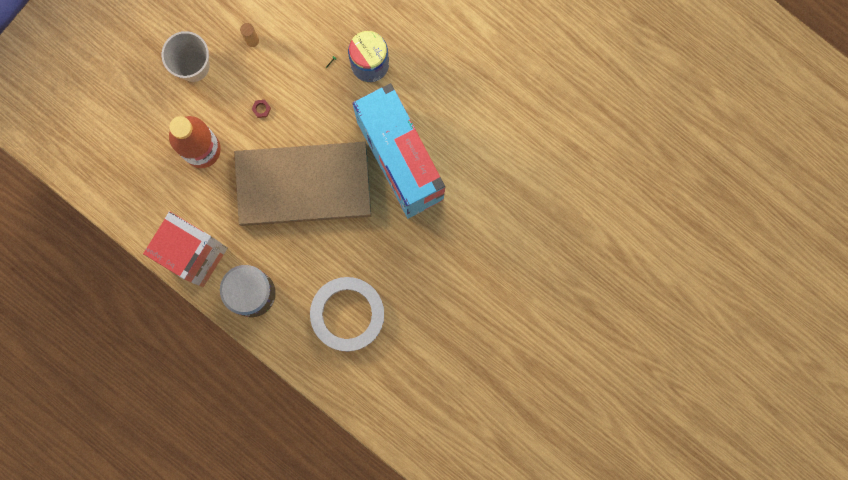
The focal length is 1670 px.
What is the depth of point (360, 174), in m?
2.553
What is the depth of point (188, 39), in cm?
253.5
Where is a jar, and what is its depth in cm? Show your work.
Pixel: (368, 56)
Endpoints: (349, 56), (388, 56)
Span in the image = 388 - 349 = 39 px
Actual span: about 5.8 cm
Distance from the camera = focal length * actual span / span in the image = 1670 * 5.8 / 39 = 248.4 cm
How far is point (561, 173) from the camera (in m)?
2.585
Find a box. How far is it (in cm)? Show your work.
Pixel: (302, 183)
Endpoints: (237, 188), (368, 179)
Span in the image = sqrt((368 - 237)^2 + (188 - 179)^2) = 131 px
Actual span: about 20.2 cm
Distance from the camera = focal length * actual span / span in the image = 1670 * 20.2 / 131 = 257.5 cm
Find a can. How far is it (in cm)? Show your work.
Pixel: (247, 291)
Endpoints: (223, 279), (272, 303)
Span in the image = sqrt((272 - 223)^2 + (303 - 279)^2) = 55 px
Actual span: about 8.3 cm
Distance from the camera = focal length * actual span / span in the image = 1670 * 8.3 / 55 = 252.0 cm
